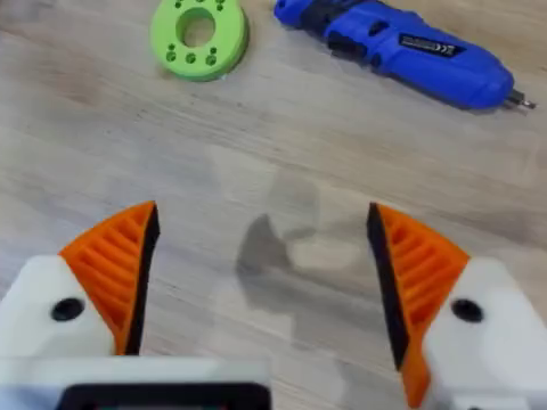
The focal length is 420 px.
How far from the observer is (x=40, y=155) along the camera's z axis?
410 millimetres

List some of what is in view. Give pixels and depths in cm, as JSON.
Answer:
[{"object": "blue screwdriver", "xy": [393, 46], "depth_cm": 33.4}, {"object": "lime green disc", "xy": [197, 37], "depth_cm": 39.3}]

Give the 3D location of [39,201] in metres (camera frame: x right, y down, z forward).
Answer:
(-0.233, -0.004, 0.408)

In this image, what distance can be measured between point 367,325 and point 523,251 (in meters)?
0.14

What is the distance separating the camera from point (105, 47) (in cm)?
40.6

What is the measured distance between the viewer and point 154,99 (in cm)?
39.8

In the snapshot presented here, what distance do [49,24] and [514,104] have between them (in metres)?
0.45

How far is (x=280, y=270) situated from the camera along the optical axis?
14.91 inches

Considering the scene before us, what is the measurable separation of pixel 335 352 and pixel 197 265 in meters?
0.15

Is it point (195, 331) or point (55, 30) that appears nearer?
point (195, 331)

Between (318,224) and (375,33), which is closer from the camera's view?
(375,33)

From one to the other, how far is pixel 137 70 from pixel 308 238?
0.761 feet

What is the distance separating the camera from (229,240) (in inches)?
15.15

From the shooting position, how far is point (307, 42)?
1.257 ft

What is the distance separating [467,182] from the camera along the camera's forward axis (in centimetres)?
36.3

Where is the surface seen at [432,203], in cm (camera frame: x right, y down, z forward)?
(13.8, -0.2, 36.6)

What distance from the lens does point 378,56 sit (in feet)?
1.12

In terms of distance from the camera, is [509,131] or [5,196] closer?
[509,131]
